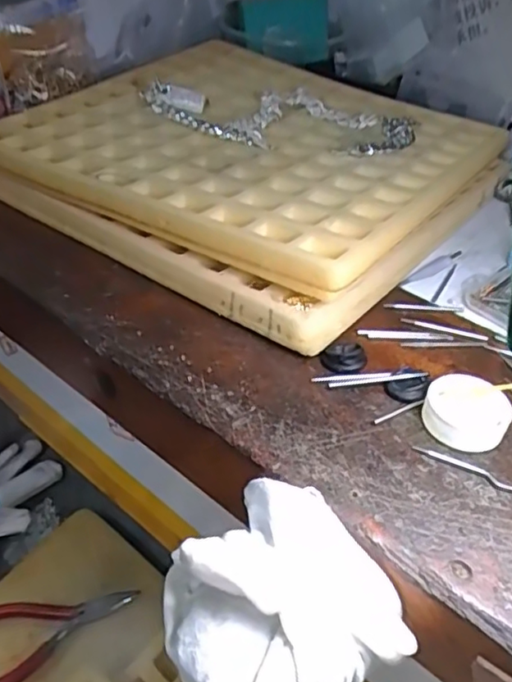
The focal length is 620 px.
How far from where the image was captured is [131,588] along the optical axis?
430mm

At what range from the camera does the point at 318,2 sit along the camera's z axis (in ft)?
1.69

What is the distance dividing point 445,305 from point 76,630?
317 mm

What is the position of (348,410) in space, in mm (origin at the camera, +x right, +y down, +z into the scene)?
(38, 29, 257)

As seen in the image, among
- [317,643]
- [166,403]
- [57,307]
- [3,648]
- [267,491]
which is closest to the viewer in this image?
[317,643]

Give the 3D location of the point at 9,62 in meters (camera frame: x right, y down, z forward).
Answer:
(-0.169, -0.191, 0.417)

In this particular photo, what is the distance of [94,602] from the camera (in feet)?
1.39

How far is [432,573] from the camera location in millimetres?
202

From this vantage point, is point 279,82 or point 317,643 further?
point 279,82

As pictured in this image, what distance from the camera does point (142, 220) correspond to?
1.011ft

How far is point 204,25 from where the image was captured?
1.784 ft

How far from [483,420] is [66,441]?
254mm

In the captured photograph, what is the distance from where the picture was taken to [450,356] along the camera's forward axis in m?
0.29

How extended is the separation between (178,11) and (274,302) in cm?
35.3

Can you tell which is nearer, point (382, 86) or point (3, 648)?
point (3, 648)

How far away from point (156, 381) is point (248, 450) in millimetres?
53

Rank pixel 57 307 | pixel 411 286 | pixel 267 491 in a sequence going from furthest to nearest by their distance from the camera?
1. pixel 411 286
2. pixel 57 307
3. pixel 267 491

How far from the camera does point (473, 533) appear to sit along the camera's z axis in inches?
8.43

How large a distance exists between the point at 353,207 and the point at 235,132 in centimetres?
11.3

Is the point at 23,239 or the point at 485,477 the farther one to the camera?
the point at 23,239

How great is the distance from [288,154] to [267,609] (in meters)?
0.27

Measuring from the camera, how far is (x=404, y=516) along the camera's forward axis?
0.712ft

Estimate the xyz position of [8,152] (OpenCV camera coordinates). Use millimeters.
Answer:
(-141, -108, 349)
